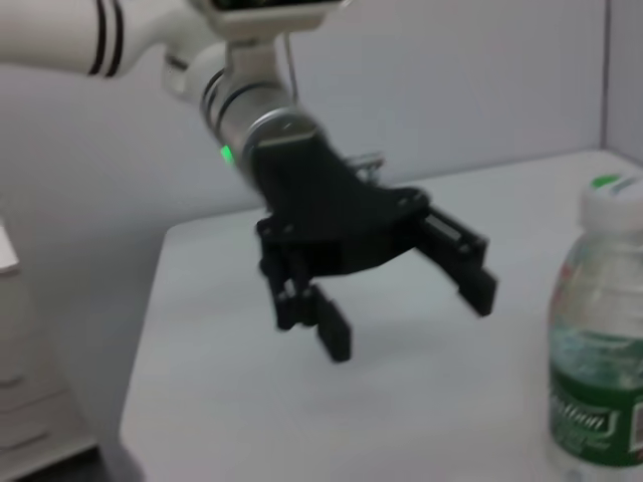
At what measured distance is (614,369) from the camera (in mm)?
294

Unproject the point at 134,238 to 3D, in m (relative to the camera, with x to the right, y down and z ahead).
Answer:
(-0.257, -0.005, 0.809)

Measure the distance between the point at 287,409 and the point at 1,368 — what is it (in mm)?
1035

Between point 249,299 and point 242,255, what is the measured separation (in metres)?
0.102

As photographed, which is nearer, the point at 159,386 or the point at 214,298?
the point at 159,386

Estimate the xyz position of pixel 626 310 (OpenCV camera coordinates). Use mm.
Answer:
(139, 32, 286)

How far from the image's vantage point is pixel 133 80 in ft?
2.370

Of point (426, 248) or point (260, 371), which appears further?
point (260, 371)

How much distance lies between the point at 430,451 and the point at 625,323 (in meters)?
0.154

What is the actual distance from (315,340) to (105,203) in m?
0.408

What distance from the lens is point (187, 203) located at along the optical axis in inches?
31.45

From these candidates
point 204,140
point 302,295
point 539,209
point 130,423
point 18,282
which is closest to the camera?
point 302,295

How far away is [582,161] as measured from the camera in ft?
2.647

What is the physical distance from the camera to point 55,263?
0.810m

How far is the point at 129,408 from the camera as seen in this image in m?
0.463

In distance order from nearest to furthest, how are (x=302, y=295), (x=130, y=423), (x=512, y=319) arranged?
(x=302, y=295), (x=130, y=423), (x=512, y=319)

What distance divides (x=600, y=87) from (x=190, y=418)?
67.2 centimetres

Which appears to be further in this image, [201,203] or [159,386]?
[201,203]

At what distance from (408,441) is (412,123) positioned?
497 millimetres

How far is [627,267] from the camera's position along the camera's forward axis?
0.283 m

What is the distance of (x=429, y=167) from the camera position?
2.715ft

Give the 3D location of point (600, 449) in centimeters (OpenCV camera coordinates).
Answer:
(13.9, 10.6, 31.5)

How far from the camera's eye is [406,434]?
40.1 centimetres
